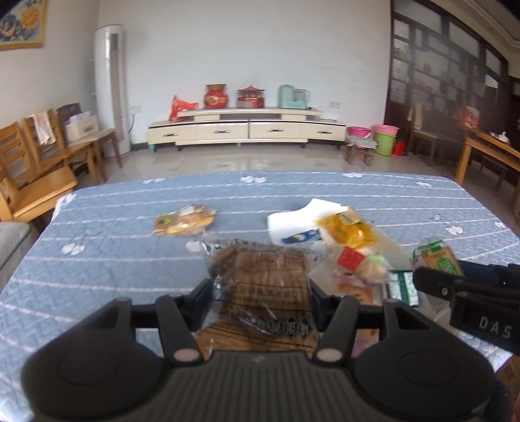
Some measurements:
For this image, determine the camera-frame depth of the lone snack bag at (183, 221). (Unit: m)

0.397 meters, roughly.

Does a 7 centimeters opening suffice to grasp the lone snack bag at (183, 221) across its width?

Yes.

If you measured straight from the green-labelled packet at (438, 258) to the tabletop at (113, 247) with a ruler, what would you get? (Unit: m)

I'd say 0.477 meters.

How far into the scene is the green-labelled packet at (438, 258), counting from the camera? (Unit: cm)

Roughly 16.6 centimeters from the viewpoint.

